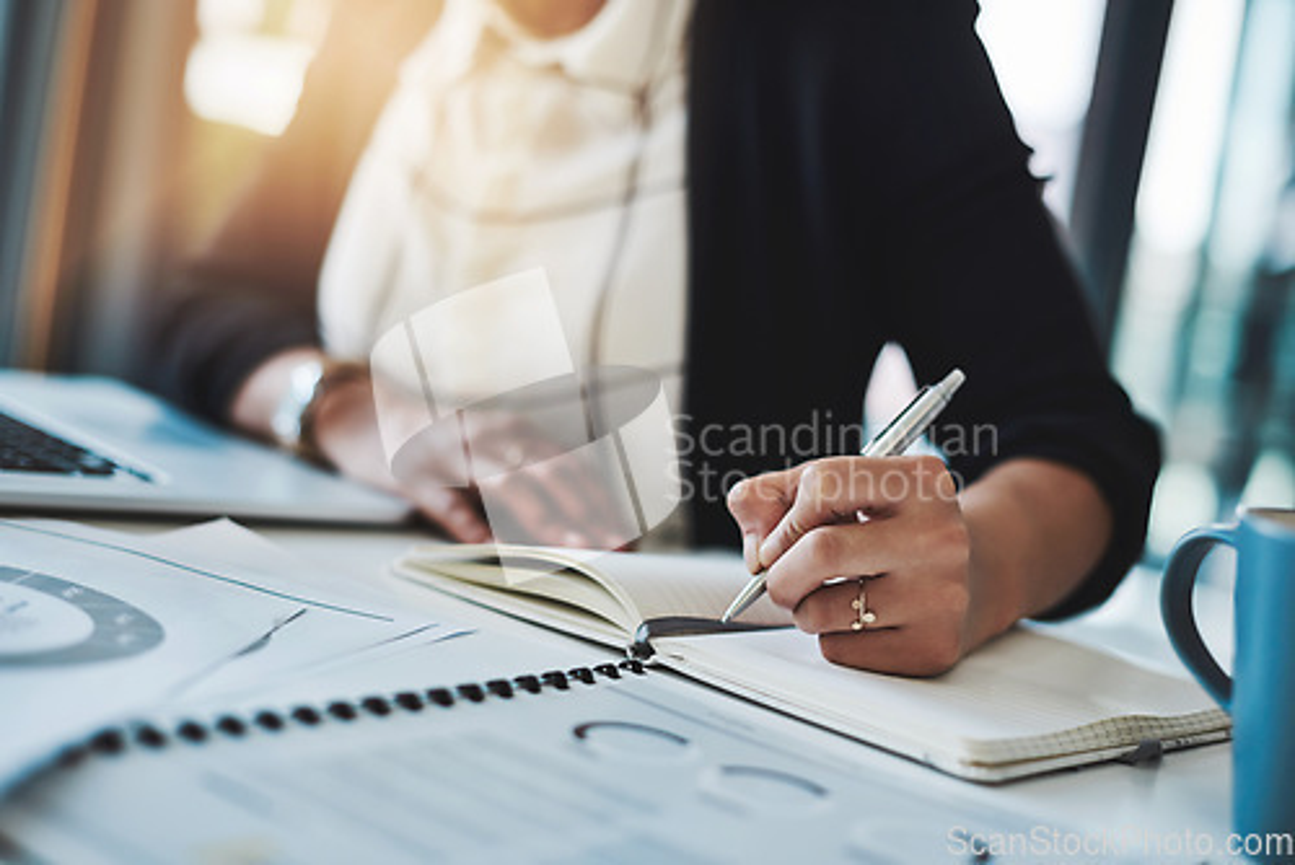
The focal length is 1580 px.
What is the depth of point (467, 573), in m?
0.565
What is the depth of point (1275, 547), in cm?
38.9
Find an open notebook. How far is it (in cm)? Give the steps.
Position in the image: (791, 677)
Edges: (402, 560), (1218, 739)
Apparent span = sqrt((1218 - 402)^2 + (739 - 560)^2) = 835 px
True span ≈ 26.7 cm
Depth = focal length * true span / apparent span = 1580 * 26.7 / 835 = 50.5 cm
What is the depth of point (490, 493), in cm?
67.9
